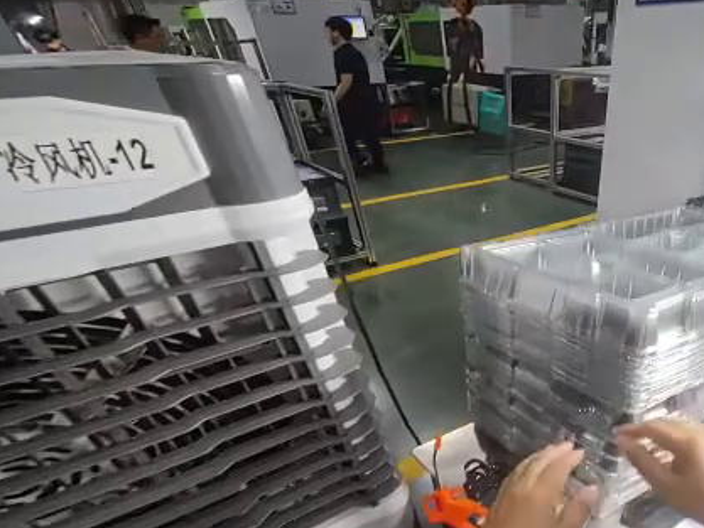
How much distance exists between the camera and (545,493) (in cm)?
37.2

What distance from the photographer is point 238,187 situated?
0.510 metres

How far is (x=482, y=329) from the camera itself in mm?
705

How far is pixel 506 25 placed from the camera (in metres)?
5.997

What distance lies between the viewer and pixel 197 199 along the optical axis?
1.685ft

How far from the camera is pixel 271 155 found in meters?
0.506

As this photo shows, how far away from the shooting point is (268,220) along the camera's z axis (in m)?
0.537

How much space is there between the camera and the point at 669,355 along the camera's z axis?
0.464 meters
